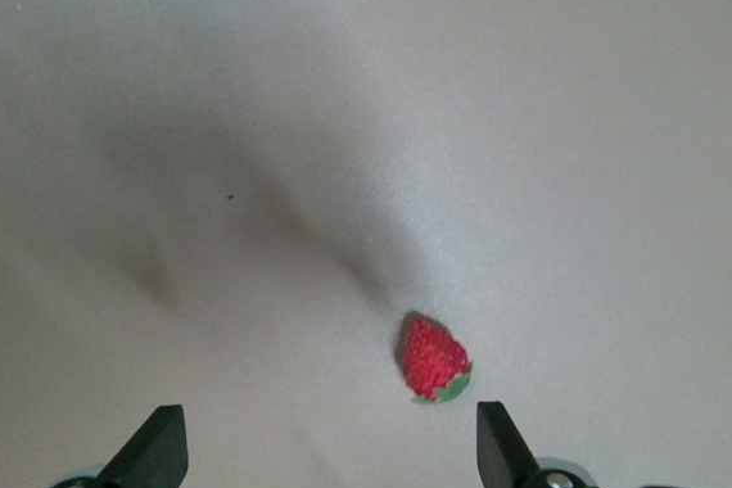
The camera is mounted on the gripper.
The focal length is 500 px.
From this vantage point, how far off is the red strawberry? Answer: The depth is 8.5in.
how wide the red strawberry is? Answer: 1.2in
